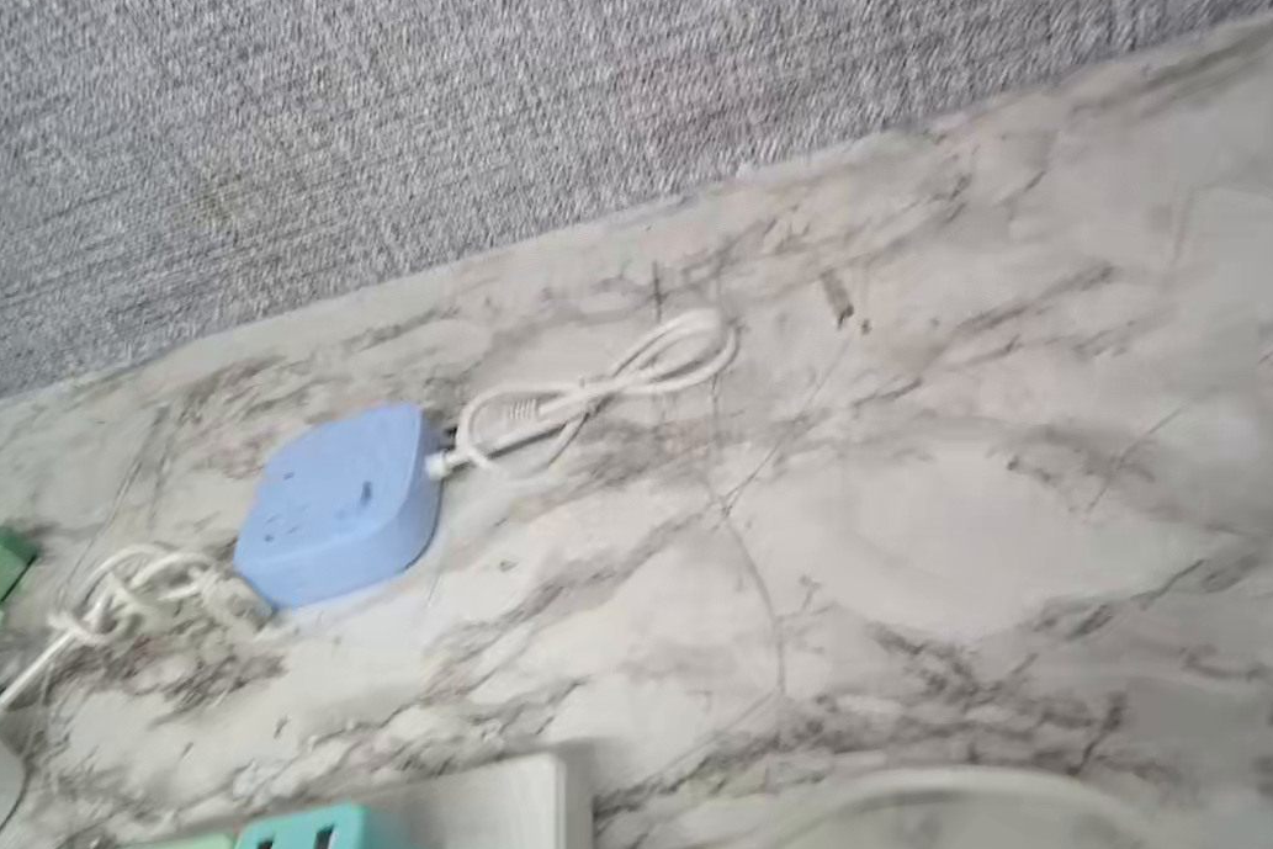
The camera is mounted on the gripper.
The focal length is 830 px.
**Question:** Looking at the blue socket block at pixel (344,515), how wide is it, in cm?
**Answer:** 10.3 cm

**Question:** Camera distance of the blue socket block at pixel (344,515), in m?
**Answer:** 0.398 m

